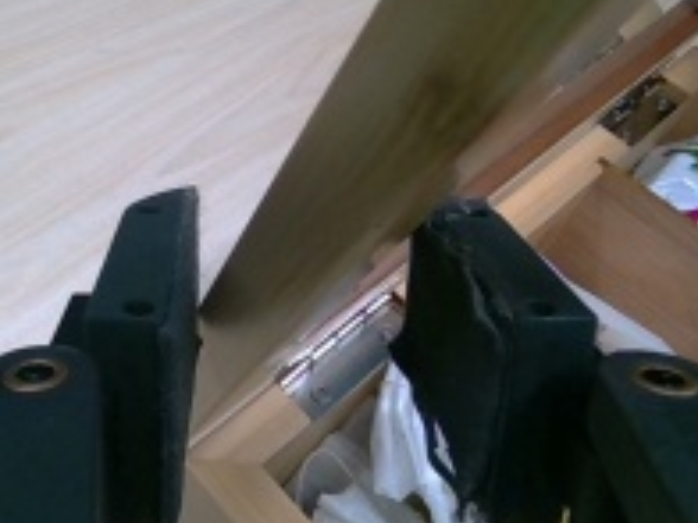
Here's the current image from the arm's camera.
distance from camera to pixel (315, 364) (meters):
0.176
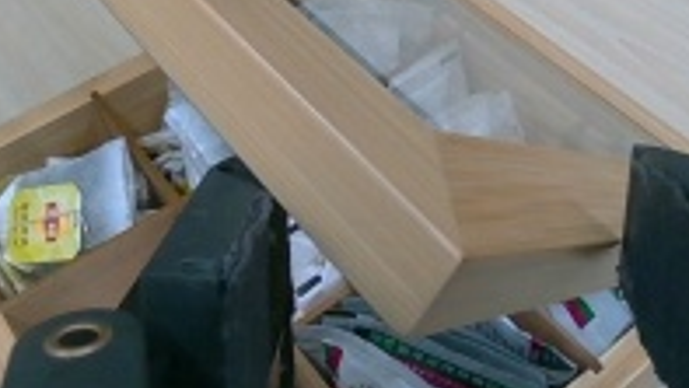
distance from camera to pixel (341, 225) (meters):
0.084
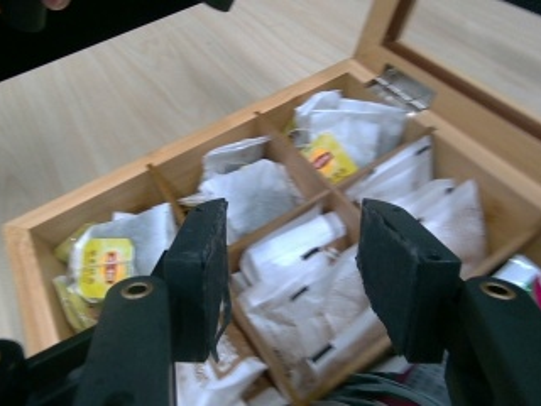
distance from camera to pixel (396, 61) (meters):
0.221
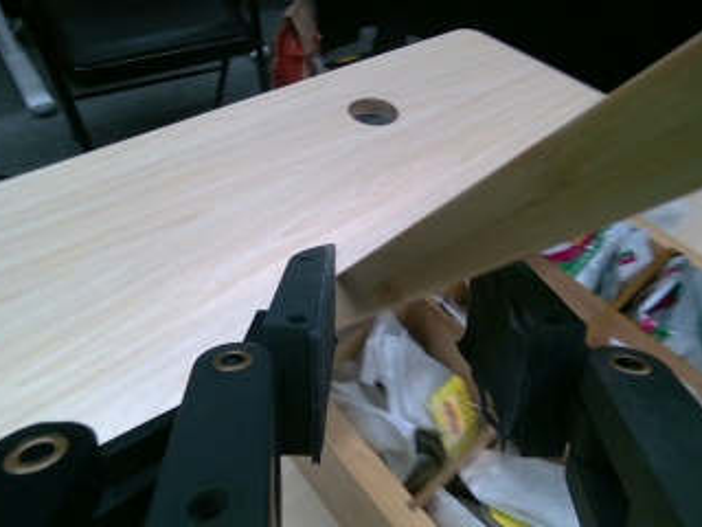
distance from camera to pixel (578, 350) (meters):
0.071
